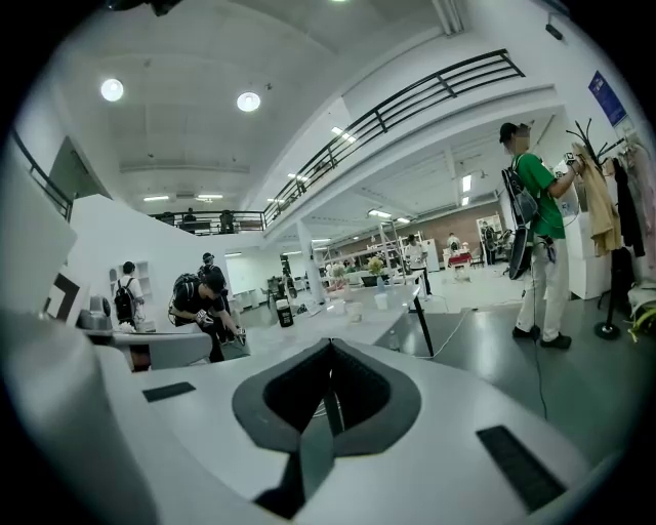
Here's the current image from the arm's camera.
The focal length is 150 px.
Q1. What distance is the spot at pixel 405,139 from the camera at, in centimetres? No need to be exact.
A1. 179

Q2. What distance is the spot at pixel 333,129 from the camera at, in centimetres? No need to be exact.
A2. 319

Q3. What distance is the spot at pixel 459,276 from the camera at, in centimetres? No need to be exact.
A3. 398

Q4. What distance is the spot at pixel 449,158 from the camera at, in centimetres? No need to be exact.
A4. 212

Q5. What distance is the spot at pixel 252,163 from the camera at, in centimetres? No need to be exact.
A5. 439

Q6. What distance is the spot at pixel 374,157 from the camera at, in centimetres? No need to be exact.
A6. 219

